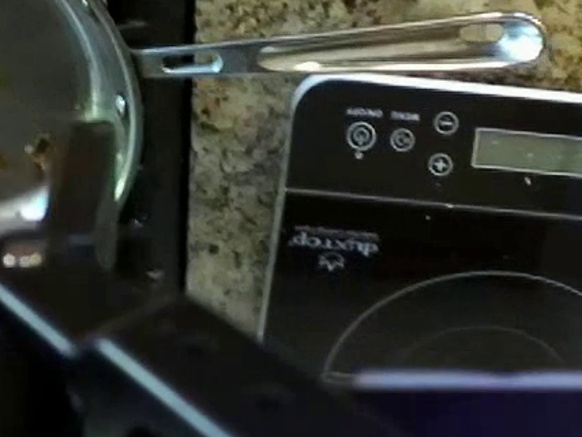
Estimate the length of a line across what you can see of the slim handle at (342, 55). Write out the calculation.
Real size ≈ 21.3 cm
Edge pixels: (139, 76), (546, 35)
Size in pixels = √((546 − 139)² + (76 − 35)²) = 409 px
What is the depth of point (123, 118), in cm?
56.5
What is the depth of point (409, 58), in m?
0.494
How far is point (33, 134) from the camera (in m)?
0.610
